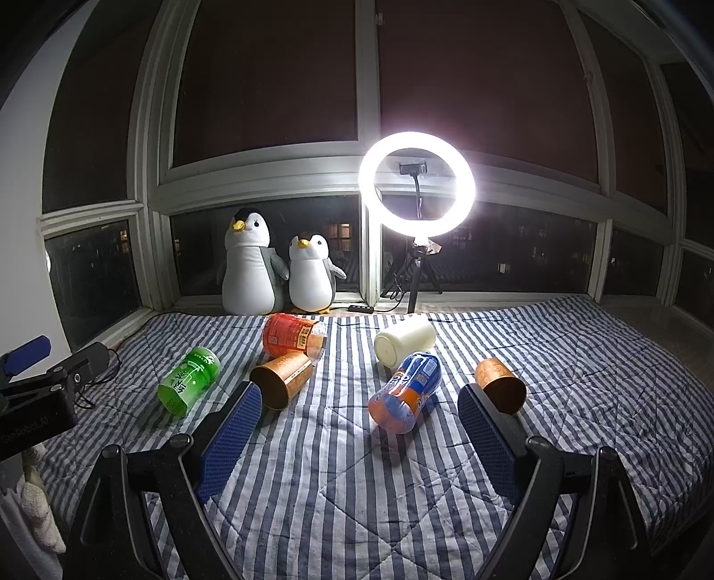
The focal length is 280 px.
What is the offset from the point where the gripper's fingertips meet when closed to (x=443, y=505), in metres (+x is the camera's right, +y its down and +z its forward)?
(0.088, 0.167, 0.090)

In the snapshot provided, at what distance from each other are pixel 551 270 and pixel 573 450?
2.426 ft

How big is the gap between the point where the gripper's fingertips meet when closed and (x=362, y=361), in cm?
36.8

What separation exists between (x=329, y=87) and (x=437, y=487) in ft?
2.874

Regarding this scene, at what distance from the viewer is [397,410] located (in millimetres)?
305

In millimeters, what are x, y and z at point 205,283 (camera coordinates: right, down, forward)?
(-510, -78, 819)

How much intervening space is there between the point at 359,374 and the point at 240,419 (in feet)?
1.207

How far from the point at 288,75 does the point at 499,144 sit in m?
0.646

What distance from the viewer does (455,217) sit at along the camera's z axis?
0.564 meters

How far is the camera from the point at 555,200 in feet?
2.112

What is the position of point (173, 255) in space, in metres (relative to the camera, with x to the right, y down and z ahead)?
(-0.618, -0.175, 0.766)

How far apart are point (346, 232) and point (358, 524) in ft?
2.256

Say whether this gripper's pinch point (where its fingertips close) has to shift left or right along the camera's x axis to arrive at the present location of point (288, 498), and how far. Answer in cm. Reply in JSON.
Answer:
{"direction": "left", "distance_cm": 7.2}

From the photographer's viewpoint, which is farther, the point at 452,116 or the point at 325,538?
the point at 452,116

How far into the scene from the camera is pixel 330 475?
0.866ft

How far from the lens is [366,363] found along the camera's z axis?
1.590 ft

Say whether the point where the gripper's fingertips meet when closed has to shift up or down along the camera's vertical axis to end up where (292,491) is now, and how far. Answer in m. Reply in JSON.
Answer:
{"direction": "down", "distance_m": 0.160}

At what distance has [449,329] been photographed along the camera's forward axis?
596mm

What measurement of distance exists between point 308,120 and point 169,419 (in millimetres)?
753

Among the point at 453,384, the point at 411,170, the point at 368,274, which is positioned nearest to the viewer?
the point at 453,384

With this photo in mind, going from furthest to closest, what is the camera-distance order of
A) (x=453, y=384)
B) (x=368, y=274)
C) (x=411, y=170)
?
(x=368, y=274)
(x=411, y=170)
(x=453, y=384)

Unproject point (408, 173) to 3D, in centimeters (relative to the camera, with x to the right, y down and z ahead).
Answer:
(12.4, -32.7, 60.7)

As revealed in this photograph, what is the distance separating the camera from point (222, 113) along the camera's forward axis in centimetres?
58.3

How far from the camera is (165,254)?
28.80 inches

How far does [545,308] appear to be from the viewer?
24.49 inches

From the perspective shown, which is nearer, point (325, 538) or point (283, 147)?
point (325, 538)

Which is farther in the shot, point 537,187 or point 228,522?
point 537,187
